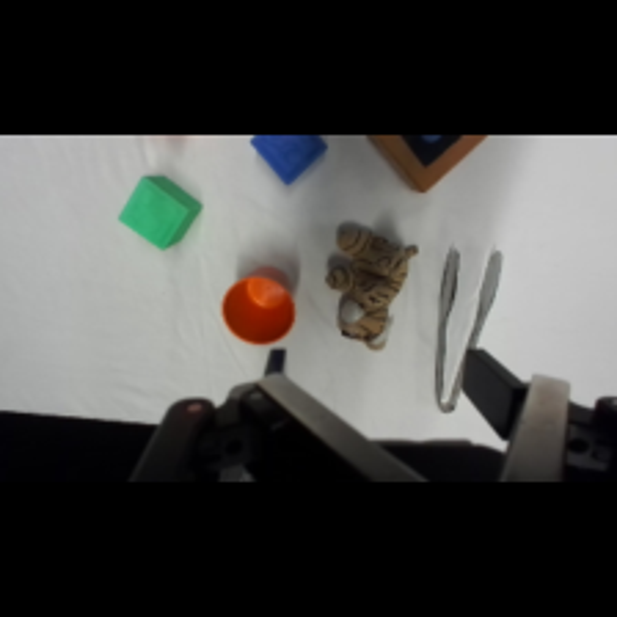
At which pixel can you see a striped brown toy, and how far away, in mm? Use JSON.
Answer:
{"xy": [370, 279], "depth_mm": 386}

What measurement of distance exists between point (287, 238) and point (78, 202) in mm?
257

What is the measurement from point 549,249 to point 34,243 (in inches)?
25.63

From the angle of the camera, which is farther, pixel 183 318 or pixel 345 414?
pixel 345 414

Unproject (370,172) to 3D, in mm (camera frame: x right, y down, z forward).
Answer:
(71, -164, 387)

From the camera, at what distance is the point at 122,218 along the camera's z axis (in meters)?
0.361

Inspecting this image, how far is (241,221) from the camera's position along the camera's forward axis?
1.348 ft

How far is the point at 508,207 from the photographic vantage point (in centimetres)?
40.0

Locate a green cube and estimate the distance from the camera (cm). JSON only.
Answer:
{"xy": [161, 210], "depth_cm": 35.9}

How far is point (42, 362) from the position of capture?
488 mm

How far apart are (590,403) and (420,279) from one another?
0.337m

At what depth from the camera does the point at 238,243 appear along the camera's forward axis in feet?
1.381

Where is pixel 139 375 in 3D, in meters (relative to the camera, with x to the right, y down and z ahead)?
(-0.253, 0.094, 0.495)

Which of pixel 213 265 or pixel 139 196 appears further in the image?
pixel 213 265

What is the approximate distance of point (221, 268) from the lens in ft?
1.420

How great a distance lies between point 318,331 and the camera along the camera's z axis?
464mm

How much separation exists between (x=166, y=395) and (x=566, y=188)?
597 mm

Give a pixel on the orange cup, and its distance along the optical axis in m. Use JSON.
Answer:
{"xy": [257, 309], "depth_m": 0.437}

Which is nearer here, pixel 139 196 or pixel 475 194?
pixel 139 196

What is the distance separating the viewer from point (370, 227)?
0.410m
